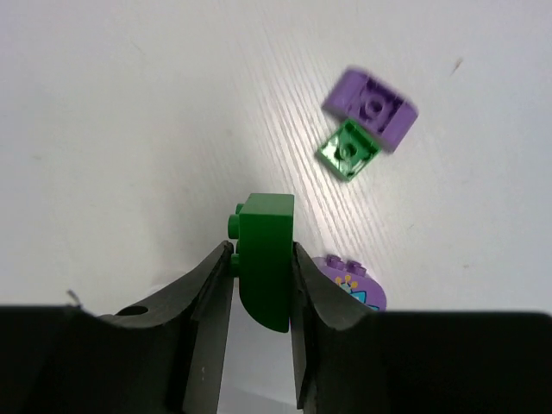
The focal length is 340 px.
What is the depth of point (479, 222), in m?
0.26
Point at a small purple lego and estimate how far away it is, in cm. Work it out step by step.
Location: (360, 98)
Endpoints: (336, 84), (407, 130)
Apparent span = √((407 − 336)² + (130 − 84)²) = 85 px
Actual span ≈ 6.0 cm
Depth = focal length × actual span ÷ apparent span = 340 × 6.0 ÷ 85 = 24.0 cm
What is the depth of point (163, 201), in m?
0.26
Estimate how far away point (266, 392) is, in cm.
26.5
